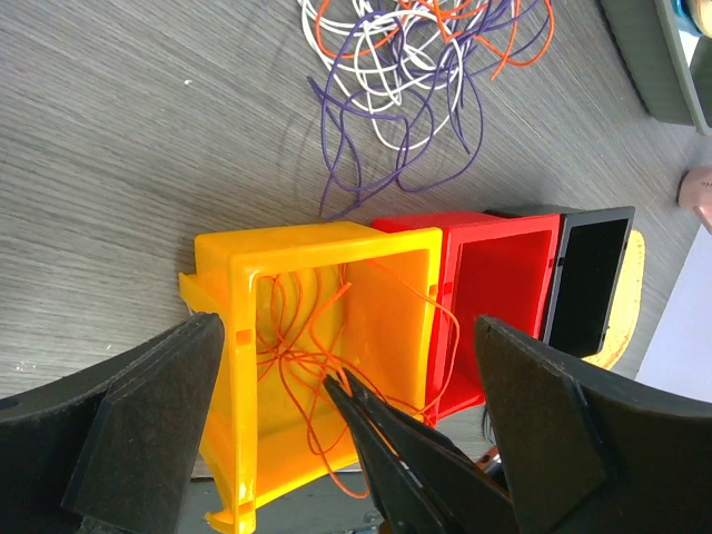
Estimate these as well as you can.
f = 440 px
**To land on the yellow bin at (384,347), should the red bin at (497,260) move up or down on screen?
1: down
2: up**
1

**Relative to the gripper, is the red bin at (497,260) on the right or the left in this photo?
1: left
2: right**
2

**If the black bin at (592,236) marks the destination, how far should the yellow bin at (384,347) travel left/right, up/down and forward/back as the camera sees it?
1: 0.198 meters right, 0.080 meters up, 0.119 meters forward
2: 0.198 meters right, 0.080 meters down, 0.119 meters forward
3: 0.198 meters left, 0.080 meters up, 0.119 meters forward
4: 0.198 meters left, 0.080 meters down, 0.119 meters forward**
1

**Would a 0.3 meters advance along the gripper axis leave the fingertips short of the level of the red bin at (497,260)?
1: Yes
2: No**
2

